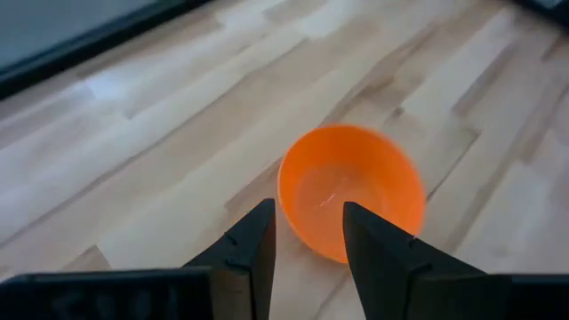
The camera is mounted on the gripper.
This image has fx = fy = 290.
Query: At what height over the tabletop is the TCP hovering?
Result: Approx. 5.8 inches.
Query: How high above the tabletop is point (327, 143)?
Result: Approx. 1.1 inches.
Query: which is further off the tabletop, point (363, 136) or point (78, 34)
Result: Point (363, 136).
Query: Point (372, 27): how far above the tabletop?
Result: Approx. 0.0 inches.
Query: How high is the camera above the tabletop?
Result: Approx. 9.9 inches.
